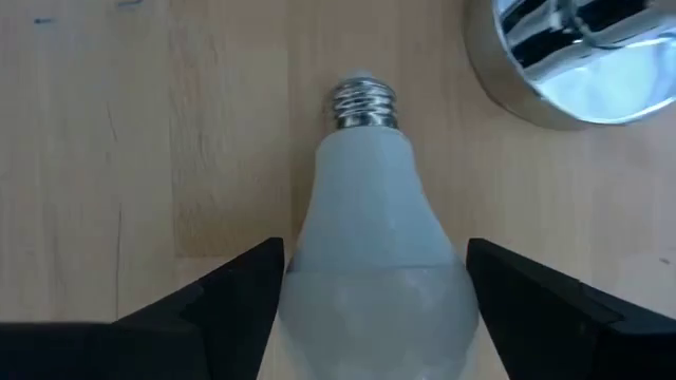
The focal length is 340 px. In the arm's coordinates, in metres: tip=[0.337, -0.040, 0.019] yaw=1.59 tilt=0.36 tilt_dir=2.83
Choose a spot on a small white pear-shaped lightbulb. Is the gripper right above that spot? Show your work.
Small white pear-shaped lightbulb: pixel (376, 243)
Where the gripper would land: (374, 249)
Error right in the image ≈ -0.004 m
Error up in the image ≈ 0.006 m
Image right, in the arm's axes = (cos(yaw), sin(yaw)) = (cos(1.59), sin(1.59)) = (-0.019, 1.000)
Image up, in the arm's axes = (-sin(yaw), cos(yaw)) = (-1.000, -0.019)
Move = error right × image right + error up × image up = -0.004 × (-0.019, 1.000) + 0.006 × (-1.000, -0.019) = (-0.006, -0.004) m
Target = tip + move = (0.337, -0.040) + (-0.006, -0.004) = (0.331, -0.044) m
Length of the move = √((-0.006)² + (-0.004)²) = 0.007 m
Lined up (within 0.02 m)? 0.007 < 0.02, so yes
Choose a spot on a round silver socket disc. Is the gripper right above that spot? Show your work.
Round silver socket disc: pixel (576, 63)
Where the gripper would land: (374, 249)
Error right in the image ≈ 0.074 m
Error up in the image ≈ 0.065 m
Image right, in the arm's axes = (cos(yaw), sin(yaw)) = (cos(1.59), sin(1.59)) = (-0.019, 1.000)
Image up, in the arm's axes = (-sin(yaw), cos(yaw)) = (-1.000, -0.019)
Move = error right × image right + error up × image up = 0.074 × (-0.019, 1.000) + 0.065 × (-1.000, -0.019) = (-0.066, 0.073) m
Target = tip + move = (0.337, -0.040) + (-0.066, 0.073) = (0.271, 0.033) m
Length of the move = √((-0.066)² + 0.073²) = 0.098 m
Lined up (within 0.02 m)? 0.098 ≥ 0.02, so no
